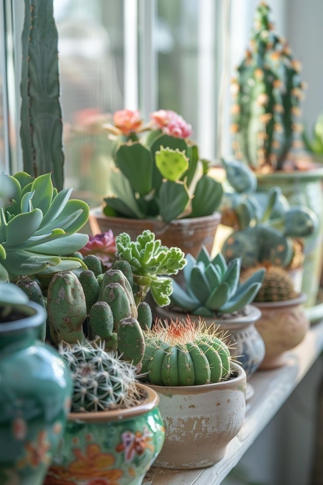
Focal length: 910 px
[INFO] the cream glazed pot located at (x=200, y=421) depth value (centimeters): 87.9
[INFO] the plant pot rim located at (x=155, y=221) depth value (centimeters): 106.7
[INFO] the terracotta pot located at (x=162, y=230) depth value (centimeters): 106.6
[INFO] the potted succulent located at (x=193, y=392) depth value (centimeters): 87.4
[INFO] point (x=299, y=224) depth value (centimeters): 129.8
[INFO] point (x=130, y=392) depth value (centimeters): 78.5
